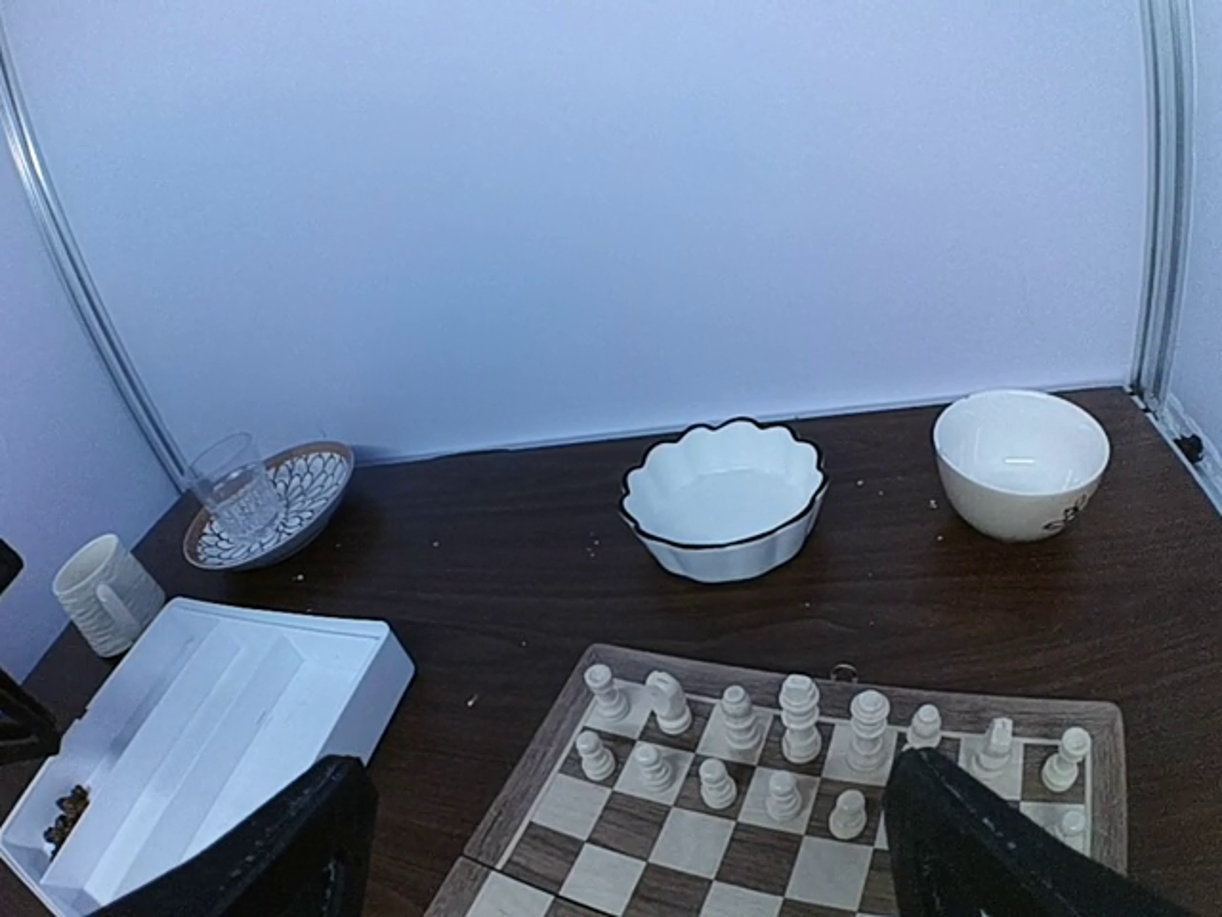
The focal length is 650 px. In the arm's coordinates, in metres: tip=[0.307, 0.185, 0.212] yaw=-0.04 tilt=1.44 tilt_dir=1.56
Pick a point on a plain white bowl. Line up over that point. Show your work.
Plain white bowl: at (1024, 457)
Where the gripper would land: below the image
Error right in the image ~ 0.237 m
Error up in the image ~ 0.281 m
Image right, in the arm's axes = (cos(yaw), sin(yaw)) = (cos(-0.04), sin(-0.04)) = (0.999, -0.040)
Image up, in the arm's axes = (-sin(yaw), cos(yaw)) = (0.040, 0.999)
Move = error right * image right + error up * image up = 0.237 * (0.999, -0.040) + 0.281 * (0.040, 0.999) = (0.248, 0.271) m
New position = tip + move = (0.307, 0.185) + (0.248, 0.271) = (0.555, 0.456) m
Distance to move = sqrt(0.248**2 + 0.271**2) = 0.367 m
Lined up already (within 0.02 m)? 0.367 >= 0.02, so no
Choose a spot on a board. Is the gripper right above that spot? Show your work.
Board: at (569, 845)
Where the gripper would land: below the image
Error right in the image ~ -0.074 m
Error up in the image ~ 0.076 m
Image right, in the arm's axes = (cos(yaw), sin(yaw)) = (cos(-0.04), sin(-0.04)) = (0.999, -0.040)
Image up, in the arm's axes = (-sin(yaw), cos(yaw)) = (0.040, 0.999)
Move = error right * image right + error up * image up = -0.074 * (0.999, -0.040) + 0.076 * (0.040, 0.999) = (-0.071, 0.079) m
New position = tip + move = (0.307, 0.185) + (-0.071, 0.079) = (0.236, 0.264) m
Distance to move = sqrt((-0.071)**2 + 0.079**2) = 0.106 m
Lined up (within 0.02 m)? 0.106 >= 0.02, so no
